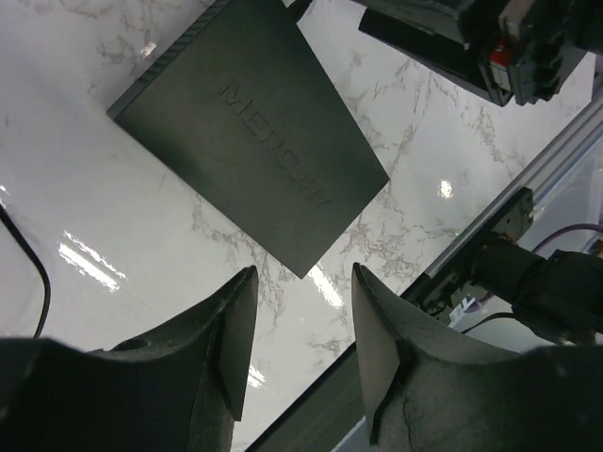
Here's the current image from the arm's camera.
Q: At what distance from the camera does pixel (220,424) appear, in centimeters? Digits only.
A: 8.8
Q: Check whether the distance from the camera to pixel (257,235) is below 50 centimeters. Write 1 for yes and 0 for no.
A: 1
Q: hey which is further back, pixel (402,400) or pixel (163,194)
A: pixel (163,194)
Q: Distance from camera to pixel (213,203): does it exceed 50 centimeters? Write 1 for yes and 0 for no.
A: 0
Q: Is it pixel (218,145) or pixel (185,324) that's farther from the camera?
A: pixel (218,145)
